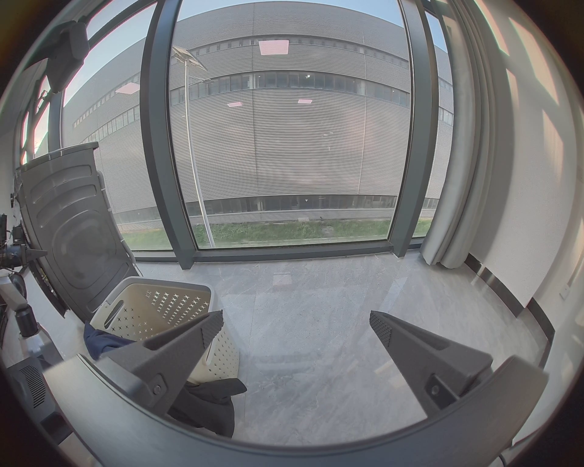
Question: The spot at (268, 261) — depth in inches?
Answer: Relative to the camera, the spot at (268, 261) sits at a depth of 39.8 inches.

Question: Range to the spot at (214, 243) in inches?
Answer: The z-distance from the camera to the spot at (214, 243) is 40.0 inches.

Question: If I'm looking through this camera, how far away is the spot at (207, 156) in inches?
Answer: Along the camera's viewing axis, the spot at (207, 156) is 29.6 inches out.

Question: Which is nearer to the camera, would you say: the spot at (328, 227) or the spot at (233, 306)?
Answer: Looking at the spot at (328, 227) and the spot at (233, 306), what sits nearer the lens is the spot at (233, 306).

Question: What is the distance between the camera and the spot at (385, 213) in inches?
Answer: In this image, the depth of the spot at (385, 213) is roughly 39.7 inches.

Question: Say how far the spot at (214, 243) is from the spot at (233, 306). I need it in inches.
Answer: From the spot at (214, 243) to the spot at (233, 306) it is 19.5 inches.

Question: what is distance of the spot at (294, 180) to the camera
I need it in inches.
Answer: The spot at (294, 180) has a depth from the camera of 33.9 inches.

